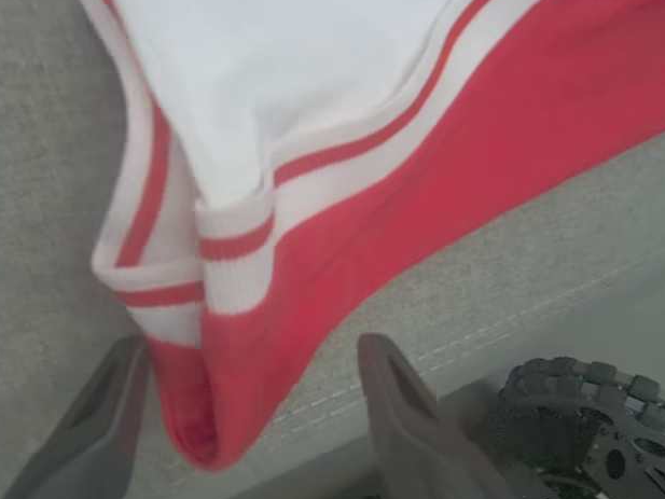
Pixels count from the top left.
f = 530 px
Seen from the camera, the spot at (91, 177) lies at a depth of 0.112 m.
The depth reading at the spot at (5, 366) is 0.101 m.
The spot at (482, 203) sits 0.168 m from the camera.
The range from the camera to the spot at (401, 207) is 0.152 m.
